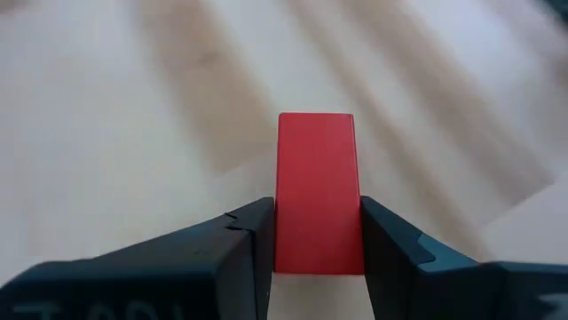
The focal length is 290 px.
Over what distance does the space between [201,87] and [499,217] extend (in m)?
0.147

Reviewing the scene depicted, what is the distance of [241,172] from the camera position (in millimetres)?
132

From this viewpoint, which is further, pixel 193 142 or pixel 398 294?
pixel 193 142

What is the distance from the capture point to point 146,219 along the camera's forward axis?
0.424 feet

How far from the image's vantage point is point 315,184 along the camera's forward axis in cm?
9.9

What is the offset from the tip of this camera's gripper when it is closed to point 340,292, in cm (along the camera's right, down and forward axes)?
(1.1, 3.3, 0.5)

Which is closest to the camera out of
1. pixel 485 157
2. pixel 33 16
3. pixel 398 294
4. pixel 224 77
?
pixel 398 294

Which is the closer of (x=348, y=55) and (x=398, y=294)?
(x=398, y=294)

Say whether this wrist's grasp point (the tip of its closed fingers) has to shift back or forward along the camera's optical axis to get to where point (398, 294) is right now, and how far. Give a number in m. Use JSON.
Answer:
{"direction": "back", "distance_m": 0.041}

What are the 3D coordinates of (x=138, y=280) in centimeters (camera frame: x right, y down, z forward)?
(-1.8, 1.4, 3.5)

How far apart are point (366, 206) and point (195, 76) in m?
0.108

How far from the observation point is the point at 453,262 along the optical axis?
60 mm

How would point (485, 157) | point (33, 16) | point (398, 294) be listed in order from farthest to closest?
point (33, 16)
point (485, 157)
point (398, 294)

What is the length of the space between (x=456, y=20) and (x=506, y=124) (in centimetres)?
5.8

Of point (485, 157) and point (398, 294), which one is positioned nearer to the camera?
point (398, 294)

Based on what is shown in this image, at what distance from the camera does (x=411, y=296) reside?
0.204ft

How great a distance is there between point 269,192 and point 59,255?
9.9 cm

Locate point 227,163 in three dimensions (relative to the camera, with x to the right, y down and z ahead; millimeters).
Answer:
(-27, 0, 133)

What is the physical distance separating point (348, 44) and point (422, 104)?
0.048 meters

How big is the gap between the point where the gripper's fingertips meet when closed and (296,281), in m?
0.031

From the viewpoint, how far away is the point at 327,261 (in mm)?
90

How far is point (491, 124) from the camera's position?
0.128 m

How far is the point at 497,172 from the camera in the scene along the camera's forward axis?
0.400 feet

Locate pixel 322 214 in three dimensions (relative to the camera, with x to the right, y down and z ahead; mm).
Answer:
(12, 17, 95)

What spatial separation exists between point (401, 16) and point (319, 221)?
11.9 centimetres

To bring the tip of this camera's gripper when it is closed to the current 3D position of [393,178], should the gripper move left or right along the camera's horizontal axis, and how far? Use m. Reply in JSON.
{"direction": "right", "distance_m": 0.036}

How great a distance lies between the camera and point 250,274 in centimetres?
6.5
